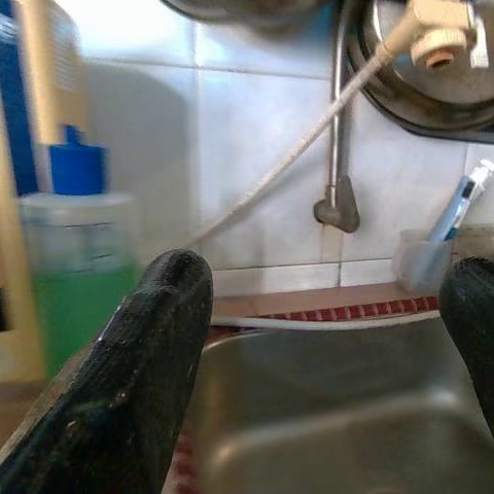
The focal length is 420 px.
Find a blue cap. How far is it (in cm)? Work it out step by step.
Position in the image: (78, 164)
Edge pixels: (76, 128), (78, 194)
Span in pixels = √((78 - 76)² + (194 - 128)²) = 66 px
True span ≈ 3.7 cm
Depth = focal length × true span / span in pixels = 420 × 3.7 / 66 = 23.5 cm
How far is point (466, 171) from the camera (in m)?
0.61
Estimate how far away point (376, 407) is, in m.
0.55
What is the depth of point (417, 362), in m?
0.56
